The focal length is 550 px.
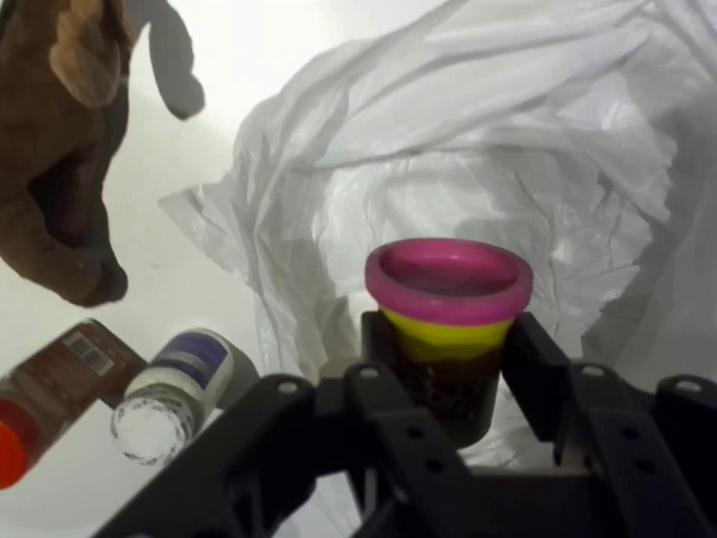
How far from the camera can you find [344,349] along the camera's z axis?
346 mm

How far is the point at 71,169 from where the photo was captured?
301 mm

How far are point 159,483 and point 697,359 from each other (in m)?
0.309

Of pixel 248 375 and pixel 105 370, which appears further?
pixel 248 375

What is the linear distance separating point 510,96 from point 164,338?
256 mm

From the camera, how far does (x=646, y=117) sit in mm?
287

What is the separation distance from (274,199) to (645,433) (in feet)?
0.646

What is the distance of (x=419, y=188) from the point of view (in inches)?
12.37

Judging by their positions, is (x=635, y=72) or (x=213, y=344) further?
(x=213, y=344)

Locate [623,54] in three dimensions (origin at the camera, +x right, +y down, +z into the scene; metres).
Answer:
(0.121, -0.098, 0.253)

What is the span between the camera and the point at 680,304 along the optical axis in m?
0.313

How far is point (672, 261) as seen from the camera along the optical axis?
12.30 inches

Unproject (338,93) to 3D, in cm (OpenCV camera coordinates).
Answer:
(-0.9, -8.2, 25.6)

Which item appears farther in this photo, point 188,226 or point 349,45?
point 188,226

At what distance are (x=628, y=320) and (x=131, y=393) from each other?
287 mm

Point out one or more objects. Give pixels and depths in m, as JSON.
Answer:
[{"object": "pink-lidded tub", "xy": [449, 306], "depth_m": 0.143}]

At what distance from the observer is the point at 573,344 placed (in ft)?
1.110

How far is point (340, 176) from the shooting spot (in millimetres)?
313
